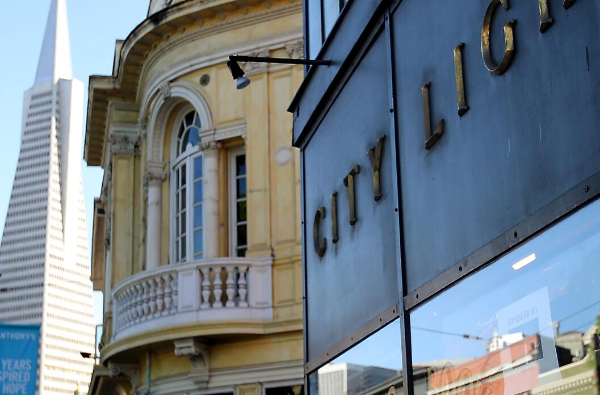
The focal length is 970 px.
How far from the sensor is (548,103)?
13.6ft

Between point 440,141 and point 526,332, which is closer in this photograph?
point 526,332

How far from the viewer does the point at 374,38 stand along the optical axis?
678cm

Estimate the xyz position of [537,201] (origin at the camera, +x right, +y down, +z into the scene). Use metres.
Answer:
(1.04, 0.01, 4.21)

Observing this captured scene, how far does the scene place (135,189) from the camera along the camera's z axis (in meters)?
22.8

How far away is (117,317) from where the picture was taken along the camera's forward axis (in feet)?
64.0

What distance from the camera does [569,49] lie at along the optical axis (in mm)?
3991

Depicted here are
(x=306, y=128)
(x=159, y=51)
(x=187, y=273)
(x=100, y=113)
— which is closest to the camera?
(x=306, y=128)

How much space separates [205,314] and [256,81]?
4637 mm

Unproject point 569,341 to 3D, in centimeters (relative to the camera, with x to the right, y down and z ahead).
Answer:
(116, 62, 408)

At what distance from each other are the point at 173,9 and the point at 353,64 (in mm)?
13356

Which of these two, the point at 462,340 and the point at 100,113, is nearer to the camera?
the point at 462,340

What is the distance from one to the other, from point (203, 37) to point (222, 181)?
3.07 meters

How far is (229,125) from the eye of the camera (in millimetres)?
19007

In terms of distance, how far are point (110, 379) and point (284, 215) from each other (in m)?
9.83

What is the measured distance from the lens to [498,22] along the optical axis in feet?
15.5

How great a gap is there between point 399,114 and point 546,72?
1977 millimetres

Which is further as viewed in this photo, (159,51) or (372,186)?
(159,51)

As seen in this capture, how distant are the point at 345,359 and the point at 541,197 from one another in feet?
10.8

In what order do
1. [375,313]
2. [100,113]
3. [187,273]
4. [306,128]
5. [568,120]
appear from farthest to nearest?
[100,113], [187,273], [306,128], [375,313], [568,120]

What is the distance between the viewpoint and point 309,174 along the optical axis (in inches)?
335

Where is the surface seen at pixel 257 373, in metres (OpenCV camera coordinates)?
(-0.75, 3.14, 17.43)

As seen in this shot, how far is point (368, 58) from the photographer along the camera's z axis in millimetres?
6910
